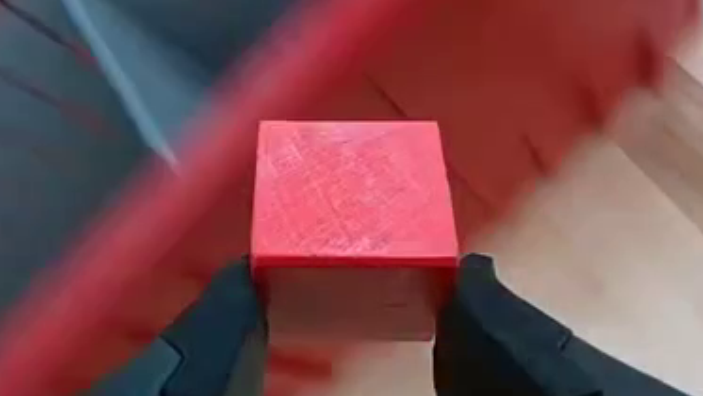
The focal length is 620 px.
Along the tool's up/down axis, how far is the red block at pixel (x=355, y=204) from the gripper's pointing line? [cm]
1.9 centimeters up.
